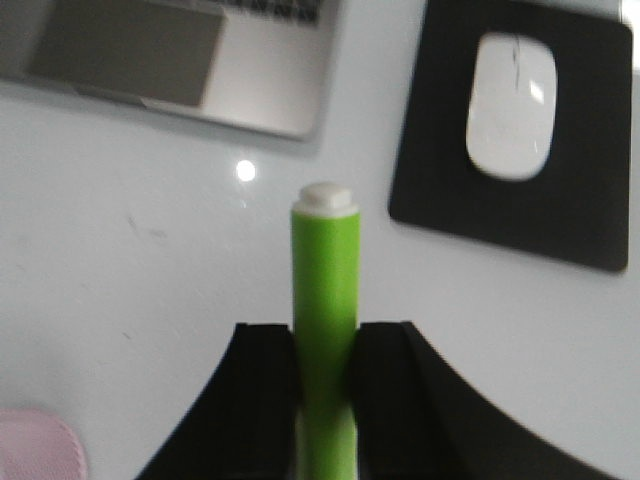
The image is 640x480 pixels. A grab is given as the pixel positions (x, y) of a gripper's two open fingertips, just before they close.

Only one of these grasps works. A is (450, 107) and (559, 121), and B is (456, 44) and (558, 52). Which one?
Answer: A

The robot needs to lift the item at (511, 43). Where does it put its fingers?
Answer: [[450, 103], [559, 123]]

